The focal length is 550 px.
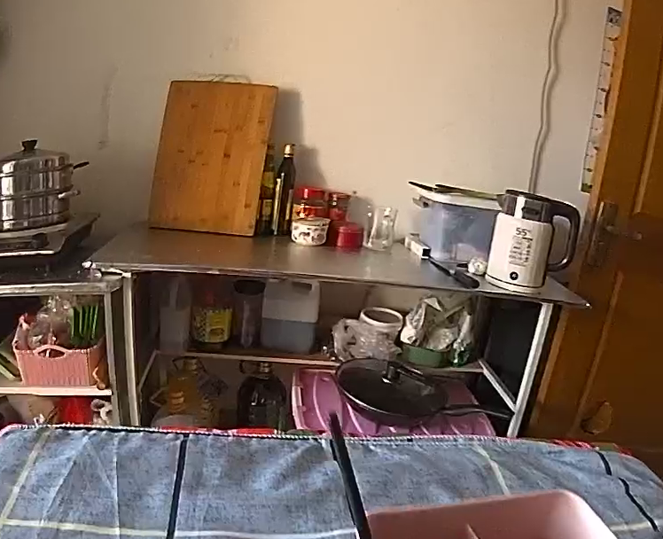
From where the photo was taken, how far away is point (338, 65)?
1.533m

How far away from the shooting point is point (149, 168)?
153.9 centimetres

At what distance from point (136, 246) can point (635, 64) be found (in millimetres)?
1367

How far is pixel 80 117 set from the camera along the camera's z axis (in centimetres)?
147.2

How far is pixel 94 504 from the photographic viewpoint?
0.420 metres

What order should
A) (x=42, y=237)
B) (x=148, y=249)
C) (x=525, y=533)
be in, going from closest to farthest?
(x=525, y=533) → (x=42, y=237) → (x=148, y=249)

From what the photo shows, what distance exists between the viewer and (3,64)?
4.510 feet

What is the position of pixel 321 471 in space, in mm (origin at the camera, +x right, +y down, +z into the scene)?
(-11, 195, 505)

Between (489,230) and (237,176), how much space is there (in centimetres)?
69.3

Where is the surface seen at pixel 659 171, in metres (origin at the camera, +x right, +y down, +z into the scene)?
(0.889, -0.334, 1.318)

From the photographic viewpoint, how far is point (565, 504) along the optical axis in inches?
11.39

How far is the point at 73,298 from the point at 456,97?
3.931ft

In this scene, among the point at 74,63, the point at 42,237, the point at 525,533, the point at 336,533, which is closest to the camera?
the point at 525,533

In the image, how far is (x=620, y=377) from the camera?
58.67 inches

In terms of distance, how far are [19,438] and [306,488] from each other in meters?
0.319

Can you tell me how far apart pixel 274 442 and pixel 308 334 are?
1015 millimetres

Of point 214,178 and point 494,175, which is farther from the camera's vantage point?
point 494,175

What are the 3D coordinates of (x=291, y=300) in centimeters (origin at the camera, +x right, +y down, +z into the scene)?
(-11.3, 8.5, 153.7)

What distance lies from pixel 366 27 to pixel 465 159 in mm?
503

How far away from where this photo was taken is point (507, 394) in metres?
1.451

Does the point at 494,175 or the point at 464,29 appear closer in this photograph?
the point at 464,29

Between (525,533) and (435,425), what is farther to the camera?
(435,425)

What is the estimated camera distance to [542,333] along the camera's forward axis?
4.288ft
